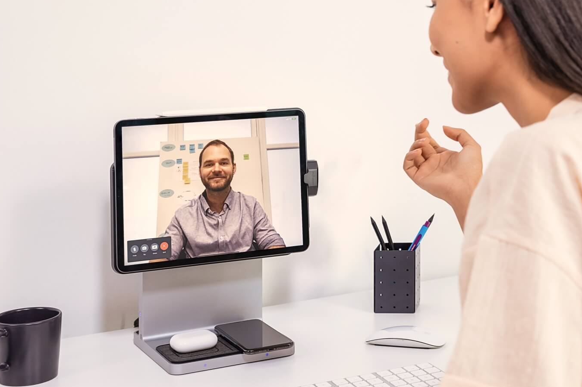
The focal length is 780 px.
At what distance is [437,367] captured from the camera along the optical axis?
1138 mm

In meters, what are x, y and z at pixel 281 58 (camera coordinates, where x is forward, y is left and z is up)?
(1.51, 0.02, 0.26)

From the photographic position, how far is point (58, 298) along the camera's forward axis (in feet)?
4.48

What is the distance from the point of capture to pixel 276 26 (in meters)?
1.50

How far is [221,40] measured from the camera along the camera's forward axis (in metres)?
1.45

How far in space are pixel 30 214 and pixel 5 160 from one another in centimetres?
10

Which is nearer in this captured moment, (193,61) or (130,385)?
(130,385)

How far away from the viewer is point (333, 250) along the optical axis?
5.22 feet

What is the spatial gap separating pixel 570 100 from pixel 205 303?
79 centimetres

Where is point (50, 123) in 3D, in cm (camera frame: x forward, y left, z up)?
(132, 40, 12)

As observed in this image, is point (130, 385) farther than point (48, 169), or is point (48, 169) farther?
point (48, 169)

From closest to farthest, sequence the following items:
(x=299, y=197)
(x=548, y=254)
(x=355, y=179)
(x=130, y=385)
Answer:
1. (x=548, y=254)
2. (x=130, y=385)
3. (x=299, y=197)
4. (x=355, y=179)

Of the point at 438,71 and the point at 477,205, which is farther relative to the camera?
the point at 438,71

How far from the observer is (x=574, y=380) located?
564 mm

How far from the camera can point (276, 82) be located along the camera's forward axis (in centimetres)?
151

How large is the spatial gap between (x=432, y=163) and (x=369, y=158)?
36 centimetres

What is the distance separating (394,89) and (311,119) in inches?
8.1

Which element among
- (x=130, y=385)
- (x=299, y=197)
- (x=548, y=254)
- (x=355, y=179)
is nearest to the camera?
(x=548, y=254)

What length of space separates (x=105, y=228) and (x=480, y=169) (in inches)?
26.0

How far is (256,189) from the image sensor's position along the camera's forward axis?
1.29 metres

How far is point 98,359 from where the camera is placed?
1231mm

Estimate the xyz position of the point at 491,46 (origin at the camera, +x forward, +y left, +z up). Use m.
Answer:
(0.74, -0.20, 0.14)

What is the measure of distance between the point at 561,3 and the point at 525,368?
34 centimetres
